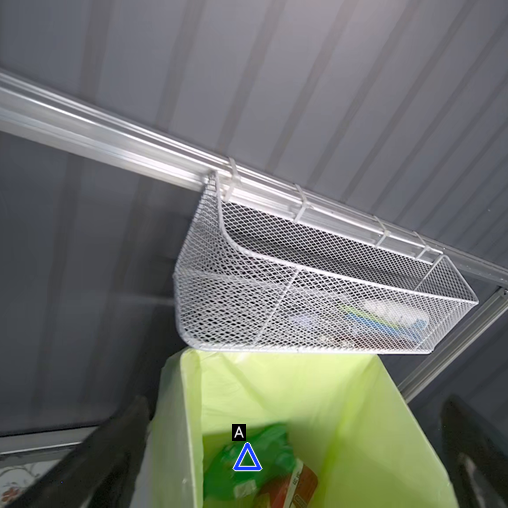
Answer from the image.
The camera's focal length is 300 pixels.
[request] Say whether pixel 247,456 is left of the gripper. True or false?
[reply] True
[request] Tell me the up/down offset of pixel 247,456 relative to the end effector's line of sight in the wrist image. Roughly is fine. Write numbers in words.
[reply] Down: three hundred seventy millimetres
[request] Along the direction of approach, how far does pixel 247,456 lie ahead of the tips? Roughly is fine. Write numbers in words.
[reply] Two hundred millimetres
